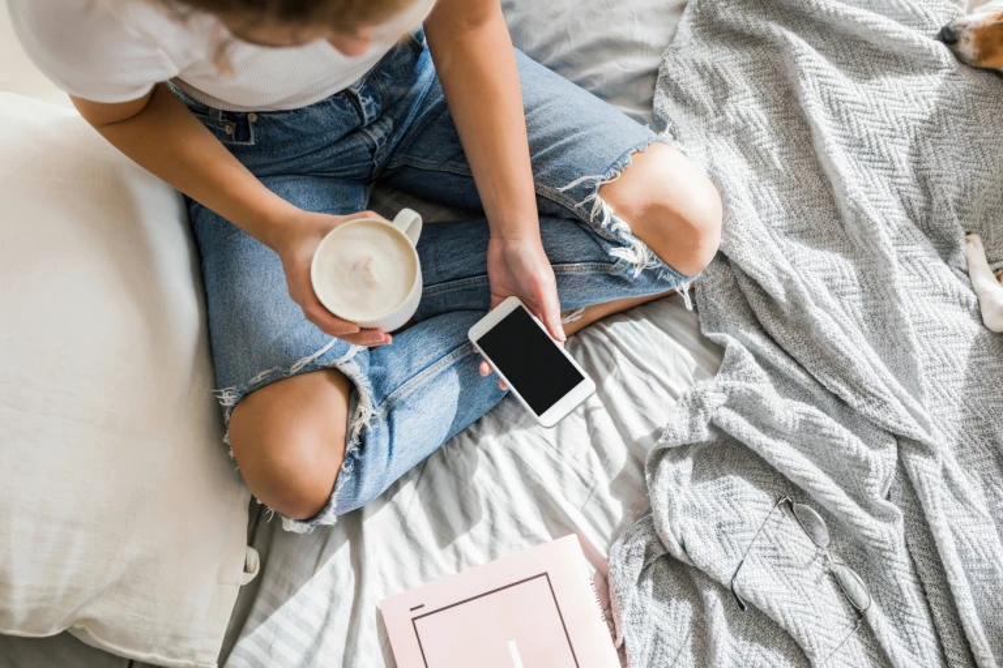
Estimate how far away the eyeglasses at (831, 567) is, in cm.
80.5
